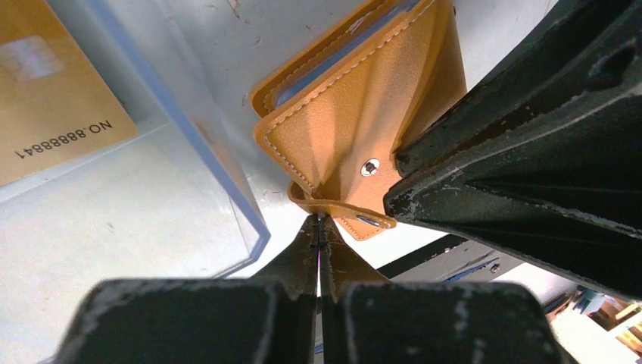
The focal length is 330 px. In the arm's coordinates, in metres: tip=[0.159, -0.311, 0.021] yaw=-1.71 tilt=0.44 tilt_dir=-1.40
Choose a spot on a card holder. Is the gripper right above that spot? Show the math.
Card holder: at (350, 100)
Where the gripper would land: (309, 206)
Offset right in the image ≈ 0.010 m
Offset up in the image ≈ 0.061 m
Image right, in the arm's axes = (cos(yaw), sin(yaw)) = (cos(-1.71), sin(-1.71)) = (-0.139, -0.990)
Image up, in the arm's axes = (-sin(yaw), cos(yaw)) = (0.990, -0.139)
Move = offset right × image right + offset up × image up = 0.010 × (-0.139, -0.990) + 0.061 × (0.990, -0.139) = (0.059, -0.018) m
New position = tip + move = (0.159, -0.311) + (0.059, -0.018) = (0.218, -0.329) m
Distance to move = √(0.059² + (-0.018)²) = 0.062 m
Lined up (within 0.02 m)? 0.062 ≥ 0.02, so no
